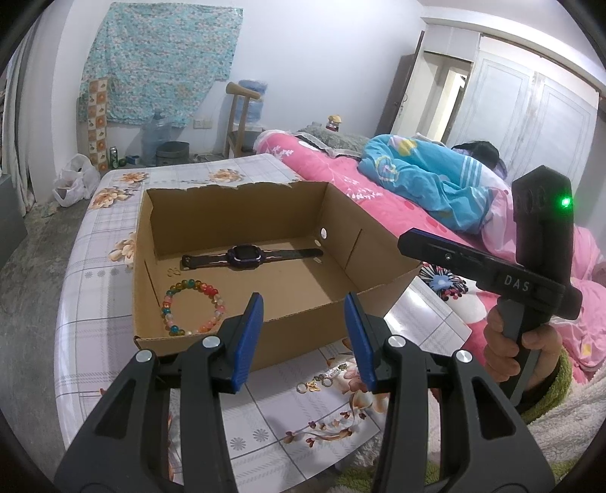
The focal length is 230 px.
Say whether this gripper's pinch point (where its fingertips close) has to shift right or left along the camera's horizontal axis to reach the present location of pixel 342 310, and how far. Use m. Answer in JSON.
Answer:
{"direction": "right", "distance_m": 0.035}

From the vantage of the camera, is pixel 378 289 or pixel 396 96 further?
pixel 396 96

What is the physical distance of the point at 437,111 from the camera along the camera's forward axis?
291.9cm

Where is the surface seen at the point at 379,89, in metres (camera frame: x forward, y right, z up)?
(2.335, 0.929, 1.881)

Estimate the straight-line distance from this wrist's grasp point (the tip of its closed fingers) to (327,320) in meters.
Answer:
0.09

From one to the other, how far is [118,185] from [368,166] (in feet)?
2.64

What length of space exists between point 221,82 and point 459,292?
217.3 cm

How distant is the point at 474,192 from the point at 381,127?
2.48 meters

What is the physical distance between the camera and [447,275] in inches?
15.94

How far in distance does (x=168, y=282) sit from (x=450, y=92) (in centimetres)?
438.7

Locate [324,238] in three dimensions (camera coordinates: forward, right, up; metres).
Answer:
(0.434, 0.036, 0.005)

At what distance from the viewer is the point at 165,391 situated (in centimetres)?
6.0

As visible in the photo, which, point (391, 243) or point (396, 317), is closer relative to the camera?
point (391, 243)

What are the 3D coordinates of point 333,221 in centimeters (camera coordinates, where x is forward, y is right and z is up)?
(40.1, 5.0, 3.4)

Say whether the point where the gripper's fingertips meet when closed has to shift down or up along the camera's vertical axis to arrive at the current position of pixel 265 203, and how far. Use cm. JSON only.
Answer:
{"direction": "up", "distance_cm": 9.4}

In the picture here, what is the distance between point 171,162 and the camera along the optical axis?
4.765 ft

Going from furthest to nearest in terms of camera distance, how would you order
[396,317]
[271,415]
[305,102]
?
[305,102], [396,317], [271,415]

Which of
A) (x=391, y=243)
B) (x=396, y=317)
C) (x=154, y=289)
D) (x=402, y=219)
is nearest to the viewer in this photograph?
(x=154, y=289)

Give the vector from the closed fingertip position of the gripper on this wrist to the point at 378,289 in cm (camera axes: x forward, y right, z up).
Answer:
(8.6, 7.2, -1.3)

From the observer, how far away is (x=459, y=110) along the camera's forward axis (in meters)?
2.01

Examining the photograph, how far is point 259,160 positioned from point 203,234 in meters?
0.48

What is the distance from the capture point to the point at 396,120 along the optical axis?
2.30 meters

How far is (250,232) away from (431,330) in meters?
0.34

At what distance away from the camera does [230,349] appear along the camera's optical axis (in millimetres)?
77

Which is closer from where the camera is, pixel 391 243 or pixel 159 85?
pixel 391 243

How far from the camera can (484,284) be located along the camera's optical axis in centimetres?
11.1

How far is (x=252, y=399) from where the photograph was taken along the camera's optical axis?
19.6cm
